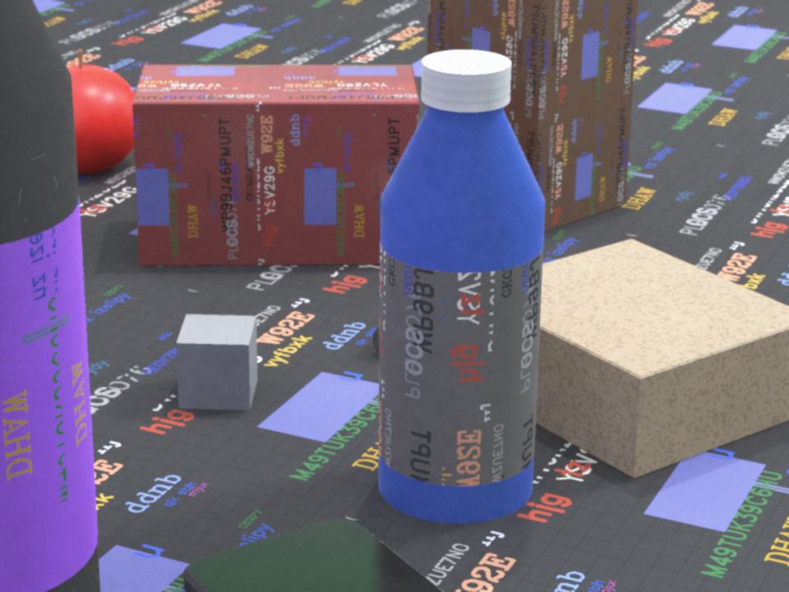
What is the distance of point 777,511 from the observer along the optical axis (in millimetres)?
692

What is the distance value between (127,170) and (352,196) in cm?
18.6

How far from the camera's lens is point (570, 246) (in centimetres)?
93.3

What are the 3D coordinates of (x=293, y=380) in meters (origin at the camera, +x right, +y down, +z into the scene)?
(-0.041, 0.035, 0.789)

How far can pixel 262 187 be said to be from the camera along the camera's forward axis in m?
0.890

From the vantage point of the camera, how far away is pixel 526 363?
0.670 metres

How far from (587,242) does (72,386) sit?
434mm

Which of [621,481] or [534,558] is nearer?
[534,558]

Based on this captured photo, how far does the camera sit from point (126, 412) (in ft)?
2.494

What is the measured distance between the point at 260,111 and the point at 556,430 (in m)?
0.227

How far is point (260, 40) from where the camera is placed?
50.22 inches

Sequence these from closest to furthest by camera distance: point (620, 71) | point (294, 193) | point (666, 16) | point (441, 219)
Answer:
point (441, 219)
point (294, 193)
point (620, 71)
point (666, 16)

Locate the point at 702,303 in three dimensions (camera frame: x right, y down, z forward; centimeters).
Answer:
(12.2, 0.3, 76.0)

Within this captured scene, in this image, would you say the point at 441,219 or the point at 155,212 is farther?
the point at 155,212

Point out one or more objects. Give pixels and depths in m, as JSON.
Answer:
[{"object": "box", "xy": [656, 358], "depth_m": 0.712}]

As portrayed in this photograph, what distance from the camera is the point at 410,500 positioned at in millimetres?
684

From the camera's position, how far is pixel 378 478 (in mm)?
707

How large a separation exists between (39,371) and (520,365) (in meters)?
0.194
